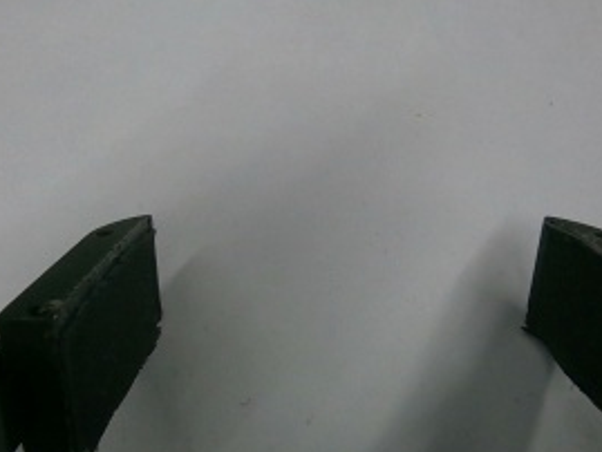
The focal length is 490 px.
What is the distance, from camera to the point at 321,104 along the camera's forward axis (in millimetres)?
131

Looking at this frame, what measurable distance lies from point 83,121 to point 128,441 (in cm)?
8.1

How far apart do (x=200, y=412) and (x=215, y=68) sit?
9.1 cm

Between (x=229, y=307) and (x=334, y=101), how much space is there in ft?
0.20

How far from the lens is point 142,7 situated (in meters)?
0.15

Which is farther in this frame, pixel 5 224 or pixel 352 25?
pixel 352 25

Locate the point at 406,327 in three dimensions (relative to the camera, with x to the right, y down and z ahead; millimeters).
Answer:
(23, 22, 105)

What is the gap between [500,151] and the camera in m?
0.12

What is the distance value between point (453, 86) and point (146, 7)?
95mm

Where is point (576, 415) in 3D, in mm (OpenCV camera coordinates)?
(55, 38, 97)

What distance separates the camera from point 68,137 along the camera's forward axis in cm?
12.7

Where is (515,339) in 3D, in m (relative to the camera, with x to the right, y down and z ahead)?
(0.046, 0.024, 0.104)

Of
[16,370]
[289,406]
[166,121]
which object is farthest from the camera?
[166,121]

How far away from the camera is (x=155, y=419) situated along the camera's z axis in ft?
0.32

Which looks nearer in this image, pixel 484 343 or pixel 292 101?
pixel 484 343

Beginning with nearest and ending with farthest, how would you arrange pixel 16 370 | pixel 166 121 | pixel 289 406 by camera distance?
pixel 16 370 → pixel 289 406 → pixel 166 121

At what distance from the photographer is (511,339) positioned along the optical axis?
104 millimetres

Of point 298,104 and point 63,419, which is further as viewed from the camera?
point 298,104

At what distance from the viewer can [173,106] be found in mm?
131

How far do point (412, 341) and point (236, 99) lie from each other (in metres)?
0.08

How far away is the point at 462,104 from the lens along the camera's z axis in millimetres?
131

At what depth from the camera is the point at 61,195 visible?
119mm

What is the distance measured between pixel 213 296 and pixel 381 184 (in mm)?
48
